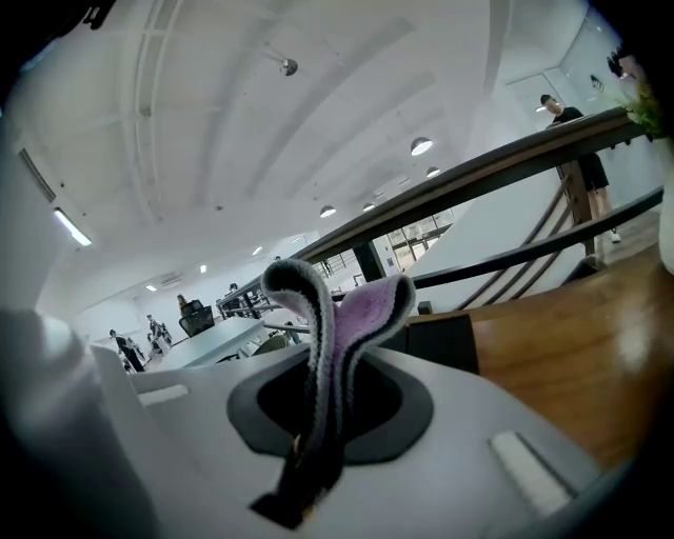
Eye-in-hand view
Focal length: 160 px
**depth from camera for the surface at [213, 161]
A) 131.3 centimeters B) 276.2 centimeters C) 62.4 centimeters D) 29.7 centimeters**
B

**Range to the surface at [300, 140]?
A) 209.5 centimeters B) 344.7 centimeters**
B

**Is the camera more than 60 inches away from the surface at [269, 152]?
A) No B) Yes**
B

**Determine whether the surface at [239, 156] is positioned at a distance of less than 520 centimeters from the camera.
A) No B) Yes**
B

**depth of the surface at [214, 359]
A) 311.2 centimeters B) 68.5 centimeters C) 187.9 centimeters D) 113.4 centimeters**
B

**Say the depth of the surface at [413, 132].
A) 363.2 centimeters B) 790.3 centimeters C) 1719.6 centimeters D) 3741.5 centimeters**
A

